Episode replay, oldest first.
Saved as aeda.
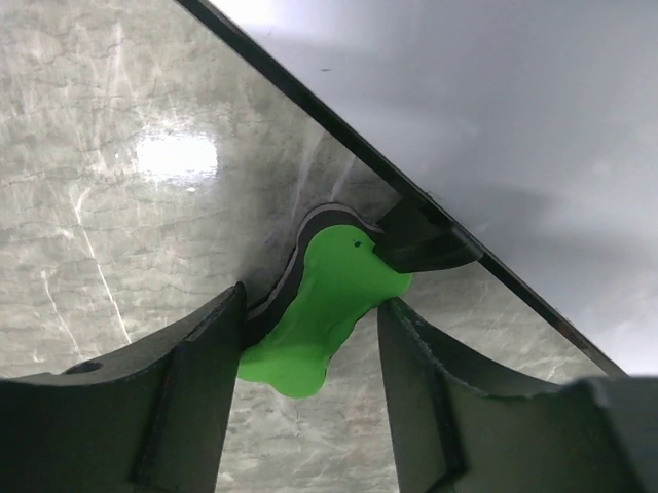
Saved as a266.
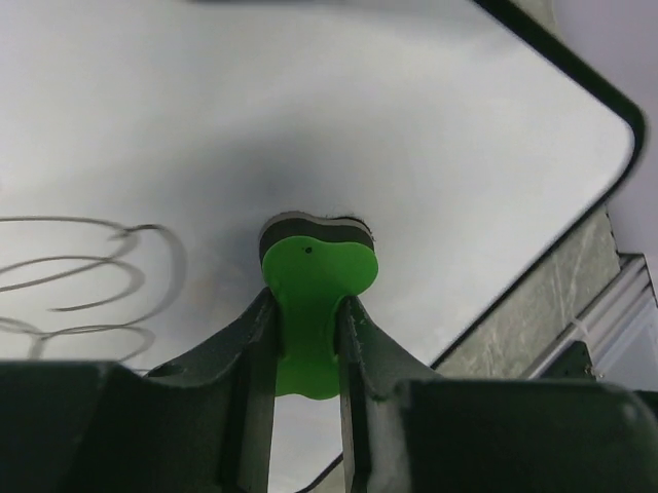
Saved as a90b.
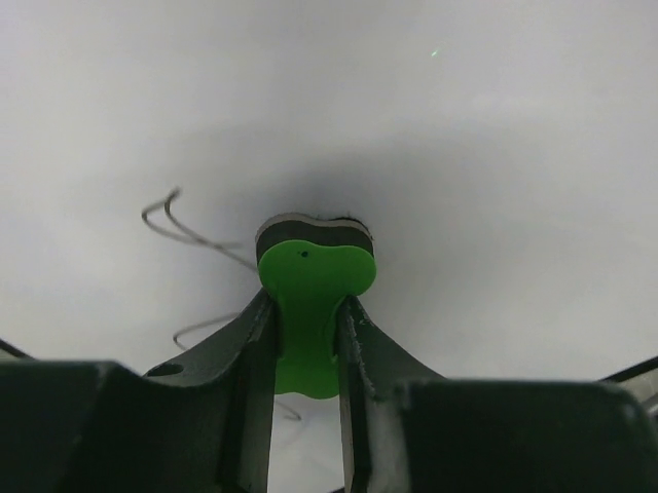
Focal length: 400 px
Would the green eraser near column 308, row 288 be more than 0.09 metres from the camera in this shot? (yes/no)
Yes.

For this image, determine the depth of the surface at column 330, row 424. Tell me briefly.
Somewhere near 0.256 metres.

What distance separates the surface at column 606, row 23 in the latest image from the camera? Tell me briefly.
The depth is 0.128 metres.

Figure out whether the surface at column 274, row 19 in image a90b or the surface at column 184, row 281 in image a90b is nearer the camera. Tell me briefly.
Looks like the surface at column 274, row 19 in image a90b.

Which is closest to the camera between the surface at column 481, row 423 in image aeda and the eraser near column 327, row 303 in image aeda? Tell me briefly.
The surface at column 481, row 423 in image aeda is nearer the lens.

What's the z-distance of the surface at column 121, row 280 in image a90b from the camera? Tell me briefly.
It's roughly 0.173 metres from the lens.

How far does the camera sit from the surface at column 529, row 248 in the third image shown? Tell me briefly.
Approximately 0.185 metres.

